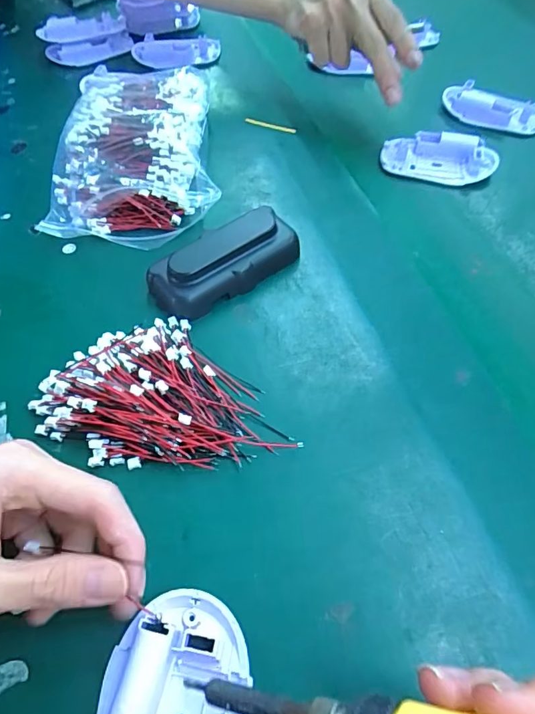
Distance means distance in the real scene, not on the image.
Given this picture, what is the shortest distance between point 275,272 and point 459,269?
135 mm

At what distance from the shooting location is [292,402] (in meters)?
0.276

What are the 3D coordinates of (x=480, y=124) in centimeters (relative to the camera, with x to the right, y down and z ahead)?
(19.8, -21.6, 42.7)

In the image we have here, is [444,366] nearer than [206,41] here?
Yes

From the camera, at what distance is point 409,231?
357mm

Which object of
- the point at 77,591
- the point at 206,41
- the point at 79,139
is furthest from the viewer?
the point at 206,41

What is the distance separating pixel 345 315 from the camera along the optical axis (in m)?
0.307

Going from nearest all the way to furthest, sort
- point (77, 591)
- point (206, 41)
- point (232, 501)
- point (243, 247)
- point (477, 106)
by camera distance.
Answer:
point (77, 591), point (232, 501), point (243, 247), point (477, 106), point (206, 41)

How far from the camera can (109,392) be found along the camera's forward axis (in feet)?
0.890

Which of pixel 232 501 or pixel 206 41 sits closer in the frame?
pixel 232 501

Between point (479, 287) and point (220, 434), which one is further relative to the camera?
point (479, 287)

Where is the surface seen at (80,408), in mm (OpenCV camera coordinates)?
(-108, 30, 264)

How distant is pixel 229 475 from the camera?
252mm

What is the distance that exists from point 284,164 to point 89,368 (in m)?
0.241

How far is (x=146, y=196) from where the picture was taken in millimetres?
356

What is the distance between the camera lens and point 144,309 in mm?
318

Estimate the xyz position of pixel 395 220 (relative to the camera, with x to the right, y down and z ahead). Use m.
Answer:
(0.101, -0.107, 0.363)

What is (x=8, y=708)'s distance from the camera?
0.200 metres

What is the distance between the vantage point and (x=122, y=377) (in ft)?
0.911

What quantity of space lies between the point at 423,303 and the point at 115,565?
244 millimetres

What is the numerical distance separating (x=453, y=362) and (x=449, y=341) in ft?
0.056

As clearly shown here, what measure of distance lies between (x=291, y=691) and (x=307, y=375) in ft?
0.522

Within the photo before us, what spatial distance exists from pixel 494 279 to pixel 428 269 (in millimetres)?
46
